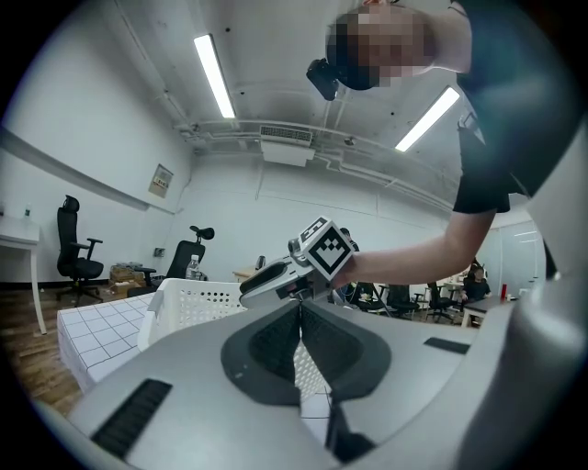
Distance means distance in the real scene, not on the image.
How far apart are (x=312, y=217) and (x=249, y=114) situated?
7.996 ft

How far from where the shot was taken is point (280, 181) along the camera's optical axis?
2826 mm

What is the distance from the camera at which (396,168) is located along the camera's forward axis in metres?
2.798

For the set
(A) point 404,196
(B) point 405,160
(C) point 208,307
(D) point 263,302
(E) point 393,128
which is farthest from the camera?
(A) point 404,196

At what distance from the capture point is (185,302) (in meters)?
0.249

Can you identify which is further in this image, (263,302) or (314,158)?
(314,158)

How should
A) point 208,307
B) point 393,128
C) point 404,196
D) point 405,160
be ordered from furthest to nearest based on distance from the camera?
point 404,196, point 405,160, point 393,128, point 208,307

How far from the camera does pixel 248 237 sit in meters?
2.649

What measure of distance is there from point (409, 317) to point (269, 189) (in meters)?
4.081

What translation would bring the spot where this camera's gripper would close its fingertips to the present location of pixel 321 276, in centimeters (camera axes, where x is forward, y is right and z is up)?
(9.5, 3.1, -1.2)

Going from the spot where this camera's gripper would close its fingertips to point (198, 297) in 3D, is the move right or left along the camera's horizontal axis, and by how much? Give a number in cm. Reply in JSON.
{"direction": "left", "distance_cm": 23.6}

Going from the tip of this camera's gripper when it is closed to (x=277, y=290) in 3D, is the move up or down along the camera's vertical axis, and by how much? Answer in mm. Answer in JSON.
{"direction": "down", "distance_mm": 32}

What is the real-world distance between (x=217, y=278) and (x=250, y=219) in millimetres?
1377

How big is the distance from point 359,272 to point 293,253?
5.10 inches

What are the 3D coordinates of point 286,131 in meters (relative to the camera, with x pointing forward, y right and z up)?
(2.028, -0.157, 1.740)

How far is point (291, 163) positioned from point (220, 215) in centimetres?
183.8

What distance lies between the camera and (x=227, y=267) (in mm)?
2552

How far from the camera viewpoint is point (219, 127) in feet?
7.278

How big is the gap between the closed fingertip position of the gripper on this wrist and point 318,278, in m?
0.100

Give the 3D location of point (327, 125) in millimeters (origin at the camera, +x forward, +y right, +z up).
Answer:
(2265, 627, 2140)

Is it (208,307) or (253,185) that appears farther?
(253,185)

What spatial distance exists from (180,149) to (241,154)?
4.528ft

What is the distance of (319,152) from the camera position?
2411 mm

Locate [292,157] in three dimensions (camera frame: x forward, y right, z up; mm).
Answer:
(2524, -56, 1519)

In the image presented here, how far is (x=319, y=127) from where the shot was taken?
6.038 ft

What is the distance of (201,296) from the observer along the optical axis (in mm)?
277

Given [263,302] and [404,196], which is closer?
[263,302]
